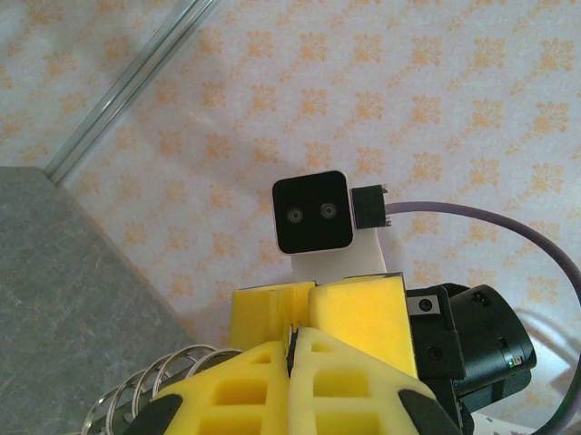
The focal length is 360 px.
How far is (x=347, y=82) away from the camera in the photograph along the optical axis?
61.2 cm

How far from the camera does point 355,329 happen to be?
0.310ft

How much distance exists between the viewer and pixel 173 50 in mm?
650

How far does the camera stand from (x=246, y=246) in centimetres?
68.3

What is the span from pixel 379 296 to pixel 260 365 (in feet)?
0.142

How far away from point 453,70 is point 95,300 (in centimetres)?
68.8

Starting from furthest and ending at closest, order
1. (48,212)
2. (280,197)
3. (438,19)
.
(48,212)
(438,19)
(280,197)

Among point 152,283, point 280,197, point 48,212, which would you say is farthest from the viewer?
point 152,283

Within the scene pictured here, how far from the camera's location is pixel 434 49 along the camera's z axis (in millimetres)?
580

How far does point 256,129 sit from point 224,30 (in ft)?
0.604

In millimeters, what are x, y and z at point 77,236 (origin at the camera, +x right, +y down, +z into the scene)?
(-374, 33, 635)

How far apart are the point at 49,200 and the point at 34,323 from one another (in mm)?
268

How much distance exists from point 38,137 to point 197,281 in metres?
0.385

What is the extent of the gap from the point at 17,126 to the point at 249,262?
447 millimetres

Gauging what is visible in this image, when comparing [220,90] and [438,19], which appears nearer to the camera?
[438,19]

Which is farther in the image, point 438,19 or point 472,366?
point 438,19

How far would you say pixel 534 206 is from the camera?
585 millimetres

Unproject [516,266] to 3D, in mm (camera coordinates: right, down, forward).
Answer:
(393, 83, 602)

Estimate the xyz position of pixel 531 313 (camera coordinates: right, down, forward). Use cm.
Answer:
(42.2, 16.3, 60.8)

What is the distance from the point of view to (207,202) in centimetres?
68.5

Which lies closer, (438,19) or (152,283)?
(438,19)

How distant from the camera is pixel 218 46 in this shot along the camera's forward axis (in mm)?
642

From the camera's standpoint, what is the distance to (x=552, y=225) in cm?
58.3
